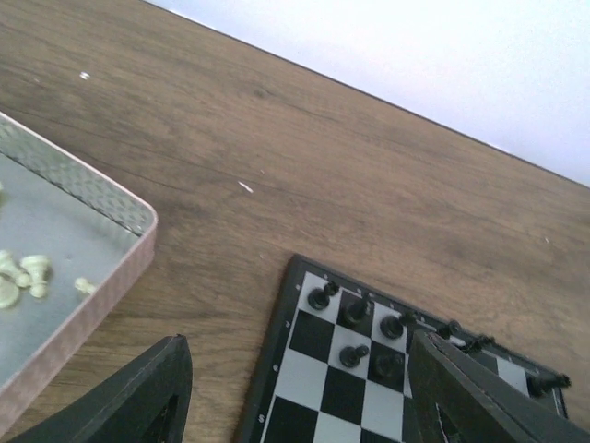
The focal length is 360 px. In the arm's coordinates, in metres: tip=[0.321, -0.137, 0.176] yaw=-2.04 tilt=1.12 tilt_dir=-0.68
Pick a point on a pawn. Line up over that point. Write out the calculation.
Pawn: at (35, 265)
Going straight down, the gripper lands at: (193, 432)
Gap right in the picture ≈ -0.112 m
Gap up in the picture ≈ 0.082 m
Picture right, in the arm's axes = (cos(yaw), sin(yaw)) = (cos(-2.04), sin(-2.04)) = (-0.452, -0.892)
Picture up, in the arm's axes = (-sin(yaw), cos(yaw)) = (0.892, -0.452)
Move = gap right · picture right + gap up · picture up = -0.112 · (-0.452, -0.892) + 0.082 · (0.892, -0.452) = (0.124, 0.063) m
Goal = tip + move = (0.321, -0.137) + (0.124, 0.063) = (0.445, -0.074) m
Distance to move = √(0.124² + 0.063²) = 0.139 m
Already lined up (within 0.02 m)? 0.139 ≥ 0.02, so no
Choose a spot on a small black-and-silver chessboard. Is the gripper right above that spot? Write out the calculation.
Small black-and-silver chessboard: at (306, 399)
Going straight down, the gripper lands at: (193, 432)
Gap right in the picture ≈ 0.067 m
Gap up in the picture ≈ 0.020 m
Picture right, in the arm's axes = (cos(yaw), sin(yaw)) = (cos(-2.04), sin(-2.04)) = (-0.452, -0.892)
Picture up, in the arm's axes = (-sin(yaw), cos(yaw)) = (0.892, -0.452)
Move = gap right · picture right + gap up · picture up = 0.067 · (-0.452, -0.892) + 0.020 · (0.892, -0.452) = (-0.012, -0.069) m
Goal = tip + move = (0.321, -0.137) + (-0.012, -0.069) = (0.309, -0.206) m
Distance to move = √((-0.012)² + (-0.069)²) = 0.070 m
Lined up (within 0.02 m)? 0.070 ≥ 0.02, so no
